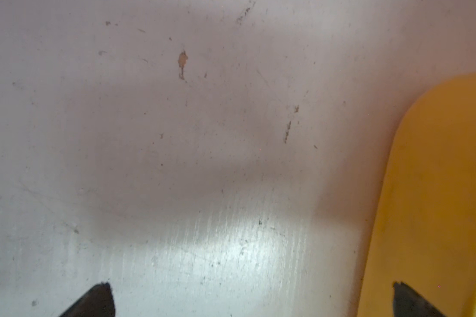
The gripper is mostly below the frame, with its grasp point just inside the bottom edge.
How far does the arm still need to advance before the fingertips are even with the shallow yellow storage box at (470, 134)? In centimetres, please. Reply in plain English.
The approach-axis offset between the TCP and the shallow yellow storage box at (470, 134) is 2.6 cm.
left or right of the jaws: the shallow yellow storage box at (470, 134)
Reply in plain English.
The shallow yellow storage box at (470, 134) lies to the gripper's right.
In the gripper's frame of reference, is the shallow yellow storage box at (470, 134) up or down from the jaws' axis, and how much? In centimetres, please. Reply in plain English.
The gripper's vertical error to the shallow yellow storage box at (470, 134), expressed in its own frame, is 4.5 cm up.
